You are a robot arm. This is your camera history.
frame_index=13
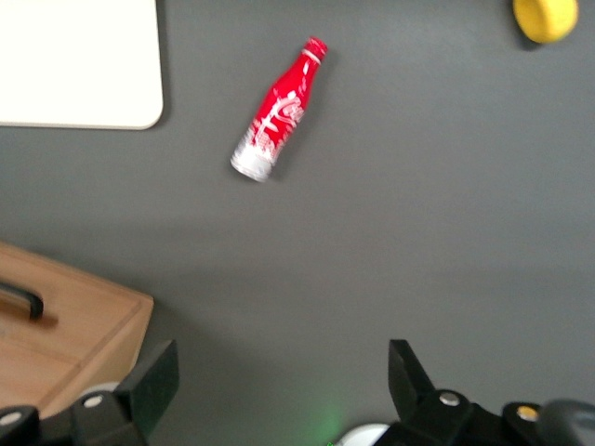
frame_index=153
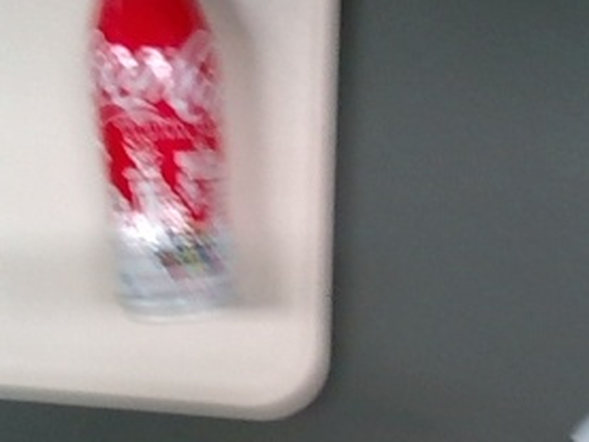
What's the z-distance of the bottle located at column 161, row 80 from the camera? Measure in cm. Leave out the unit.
34.0
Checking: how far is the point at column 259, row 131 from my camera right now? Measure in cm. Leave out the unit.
38.6
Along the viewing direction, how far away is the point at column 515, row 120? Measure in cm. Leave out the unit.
36.1
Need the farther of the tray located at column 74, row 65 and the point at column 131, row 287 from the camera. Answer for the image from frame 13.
point at column 131, row 287
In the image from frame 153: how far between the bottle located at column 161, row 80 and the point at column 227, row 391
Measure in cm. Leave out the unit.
15.3
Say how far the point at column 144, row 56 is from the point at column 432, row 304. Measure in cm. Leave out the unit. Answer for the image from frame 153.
16.3
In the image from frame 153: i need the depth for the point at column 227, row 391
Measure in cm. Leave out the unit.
40.4
